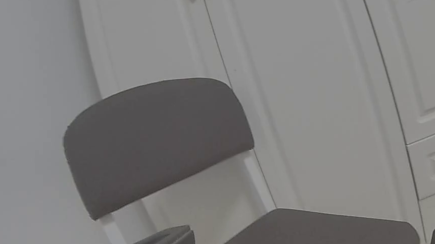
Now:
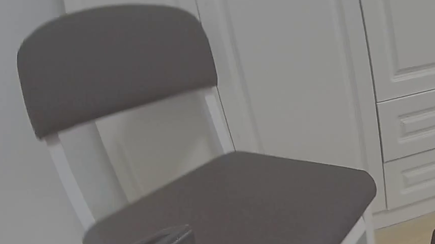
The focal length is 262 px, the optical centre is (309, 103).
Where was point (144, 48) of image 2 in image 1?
[184, 123]
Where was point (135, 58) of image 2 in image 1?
[177, 133]
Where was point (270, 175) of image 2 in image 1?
[318, 233]
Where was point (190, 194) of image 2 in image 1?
out of view
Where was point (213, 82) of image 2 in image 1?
[250, 146]
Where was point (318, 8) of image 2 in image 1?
[341, 63]
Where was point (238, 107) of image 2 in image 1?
[275, 164]
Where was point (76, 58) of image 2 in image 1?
[121, 140]
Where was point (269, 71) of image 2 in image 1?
[301, 128]
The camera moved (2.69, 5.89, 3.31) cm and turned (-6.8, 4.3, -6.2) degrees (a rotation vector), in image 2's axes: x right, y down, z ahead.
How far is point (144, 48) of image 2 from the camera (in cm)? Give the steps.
Match in image 1: (184, 123)
Lens distortion: too large to triangulate
Depth by eye ~ 45.2 cm
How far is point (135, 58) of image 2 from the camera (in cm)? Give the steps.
Match in image 1: (177, 133)
Lens distortion: too large to triangulate
Depth by eye ~ 43.8 cm
